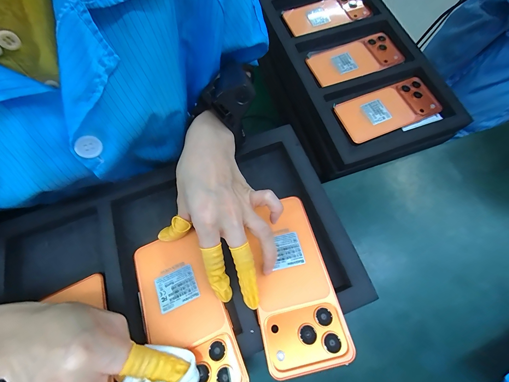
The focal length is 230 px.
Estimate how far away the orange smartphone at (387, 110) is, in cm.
38.5
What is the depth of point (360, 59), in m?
0.404
